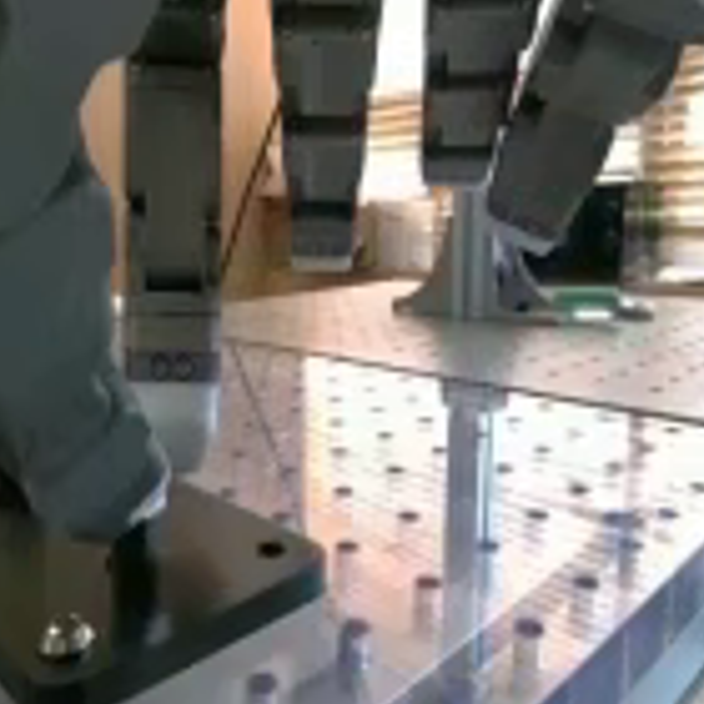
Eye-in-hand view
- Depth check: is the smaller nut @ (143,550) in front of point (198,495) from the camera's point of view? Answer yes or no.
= yes
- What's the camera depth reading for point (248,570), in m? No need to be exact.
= 0.14
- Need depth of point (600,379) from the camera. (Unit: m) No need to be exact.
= 0.34
